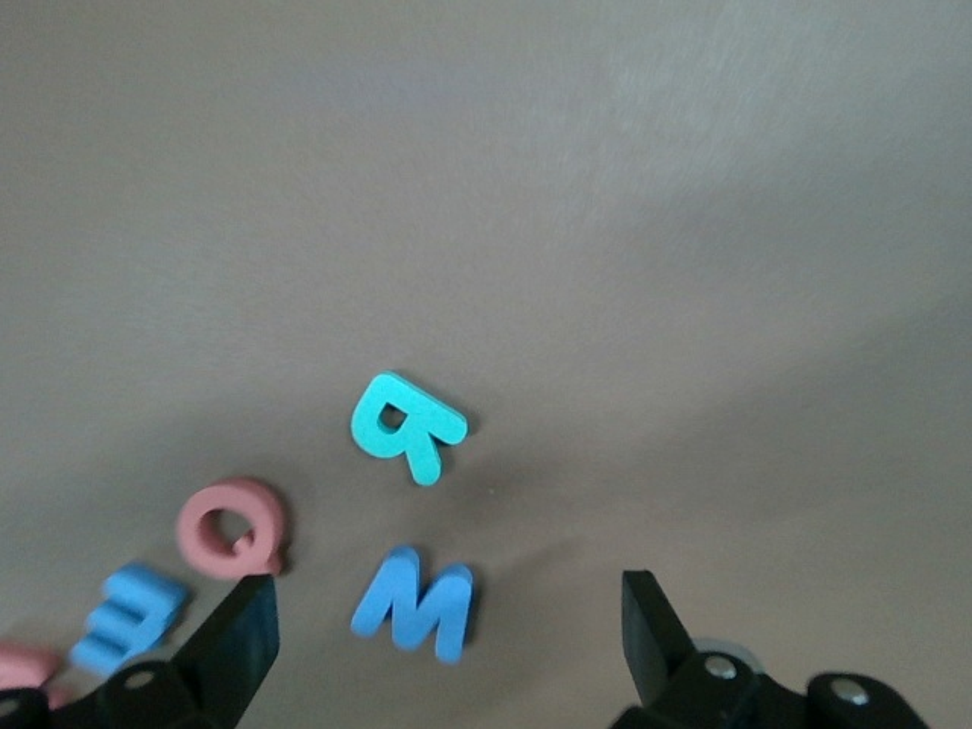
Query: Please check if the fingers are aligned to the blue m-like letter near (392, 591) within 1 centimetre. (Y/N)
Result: N.
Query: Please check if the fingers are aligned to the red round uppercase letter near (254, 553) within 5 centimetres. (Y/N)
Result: N.
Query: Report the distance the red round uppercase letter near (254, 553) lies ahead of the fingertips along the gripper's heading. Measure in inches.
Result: 1.1 inches.
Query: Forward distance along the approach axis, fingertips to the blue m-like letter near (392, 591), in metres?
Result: 0.024 metres.
